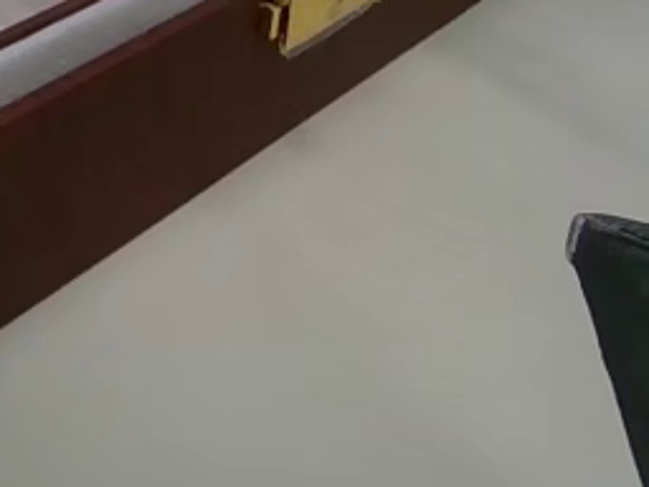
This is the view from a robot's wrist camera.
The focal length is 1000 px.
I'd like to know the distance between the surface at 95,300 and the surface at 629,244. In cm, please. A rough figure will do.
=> 12
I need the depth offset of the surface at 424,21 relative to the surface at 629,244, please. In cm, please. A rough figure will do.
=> 17
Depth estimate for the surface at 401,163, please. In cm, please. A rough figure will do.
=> 23
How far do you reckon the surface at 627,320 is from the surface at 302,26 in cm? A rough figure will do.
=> 12
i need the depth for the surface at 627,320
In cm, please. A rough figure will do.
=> 10
